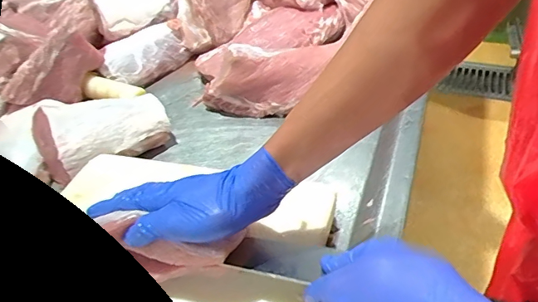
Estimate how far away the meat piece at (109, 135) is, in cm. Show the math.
Edge pixels: (37, 149), (171, 133)
Actual span ≈ 17.7 cm
Span in the image = √((171 − 37)² + (149 − 133)²) = 135 px
Focal length ≈ 470 px
Depth = focal length × actual span / span in the image = 470 × 17.7 / 135 = 61.6 cm
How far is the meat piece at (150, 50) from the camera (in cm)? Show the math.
Edge pixels: (102, 75), (181, 40)
Actual span ≈ 14.4 cm
Span in the image = √((181 − 102)² + (75 − 40)²) = 86 px
Depth = focal length × actual span / span in the image = 470 × 14.4 / 86 = 78.7 cm
